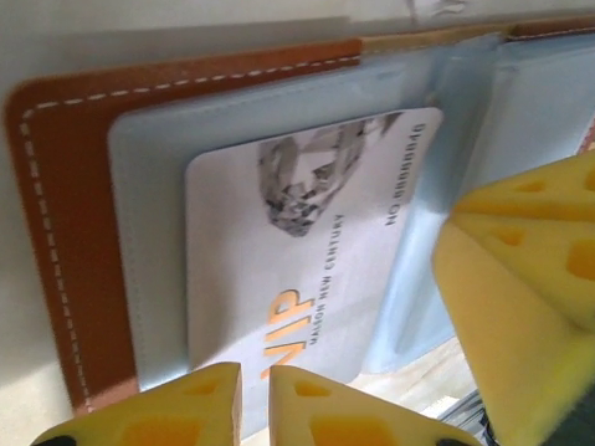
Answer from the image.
Distance from the pale credit card at pixel 323,230 to the grey-blue pocket at pixel 150,219? No need to be exact.

36 millimeters

How far back from the lens is the grey-blue pocket at pixel 150,219? No need to be exact.

75 millimeters

How far back from the lens is the pale credit card at pixel 323,230? No need to be exact.

98 millimeters

How much further away from here is the spot at 312,132 than the spot at 62,440? No need to be exact.

22 millimeters

How far is the spot at 50,155 from where the picture was taken? No need to be exact.

64 millimeters

